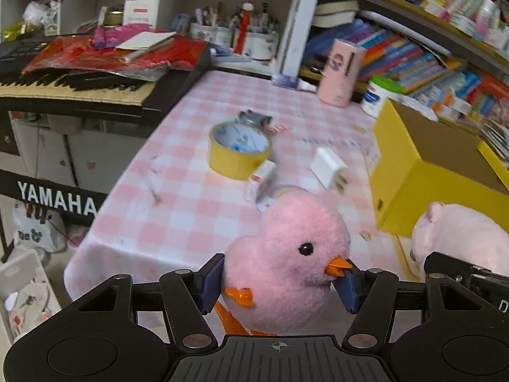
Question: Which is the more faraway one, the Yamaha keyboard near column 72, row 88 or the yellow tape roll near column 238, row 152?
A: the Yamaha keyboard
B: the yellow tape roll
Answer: A

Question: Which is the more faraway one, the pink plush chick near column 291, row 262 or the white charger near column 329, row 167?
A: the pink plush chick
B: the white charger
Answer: B

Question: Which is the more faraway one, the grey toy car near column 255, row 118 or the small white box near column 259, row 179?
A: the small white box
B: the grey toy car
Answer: B

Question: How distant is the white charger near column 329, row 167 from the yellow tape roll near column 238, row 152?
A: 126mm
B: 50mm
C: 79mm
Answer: A

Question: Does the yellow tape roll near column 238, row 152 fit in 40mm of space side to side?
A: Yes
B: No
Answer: B

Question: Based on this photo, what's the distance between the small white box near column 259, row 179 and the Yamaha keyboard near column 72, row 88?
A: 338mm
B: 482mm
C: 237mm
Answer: B

